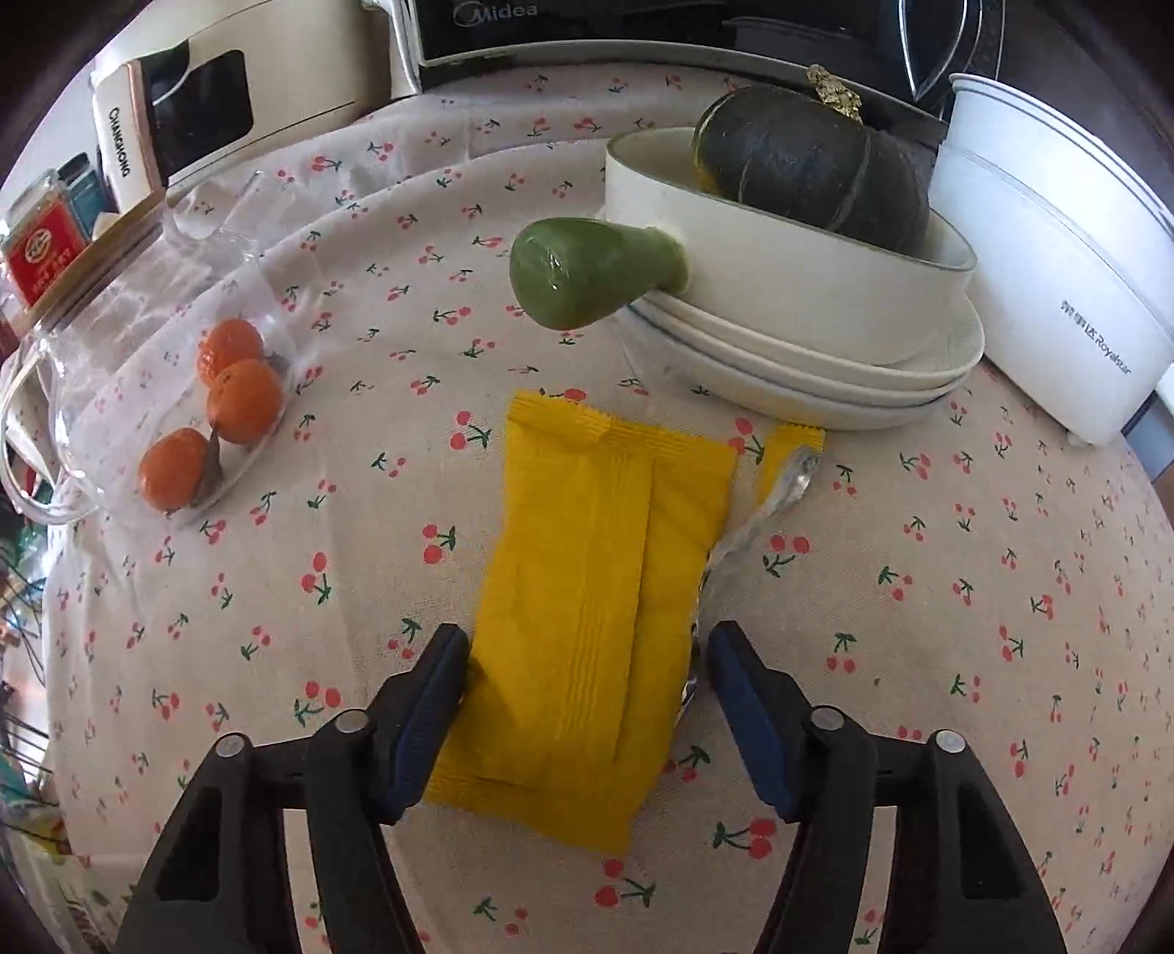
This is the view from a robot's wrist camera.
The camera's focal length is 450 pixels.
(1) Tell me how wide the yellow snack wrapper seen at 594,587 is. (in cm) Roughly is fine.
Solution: 6 centimetres, roughly.
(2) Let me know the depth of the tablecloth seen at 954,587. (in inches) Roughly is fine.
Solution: Roughly 5 inches from the viewpoint.
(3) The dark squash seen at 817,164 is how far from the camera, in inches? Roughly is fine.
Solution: It's 4 inches away.
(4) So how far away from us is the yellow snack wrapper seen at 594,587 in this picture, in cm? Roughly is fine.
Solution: 11 centimetres, roughly.
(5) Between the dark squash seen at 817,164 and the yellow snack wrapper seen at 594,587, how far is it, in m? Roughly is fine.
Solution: Roughly 0.15 metres in a straight line.
